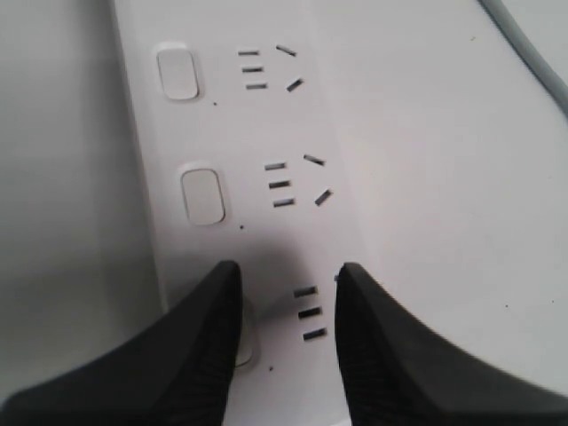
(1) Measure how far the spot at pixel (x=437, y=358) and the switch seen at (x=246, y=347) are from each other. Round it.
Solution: ~3 inches
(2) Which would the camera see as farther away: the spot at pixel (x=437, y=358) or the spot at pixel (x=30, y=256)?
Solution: the spot at pixel (x=30, y=256)
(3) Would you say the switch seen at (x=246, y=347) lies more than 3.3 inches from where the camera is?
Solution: yes
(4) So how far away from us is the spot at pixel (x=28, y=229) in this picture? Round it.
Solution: ~6 inches
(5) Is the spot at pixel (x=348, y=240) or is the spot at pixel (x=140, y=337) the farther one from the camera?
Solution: the spot at pixel (x=348, y=240)
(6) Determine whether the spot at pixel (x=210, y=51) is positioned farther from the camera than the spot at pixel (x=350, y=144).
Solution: no
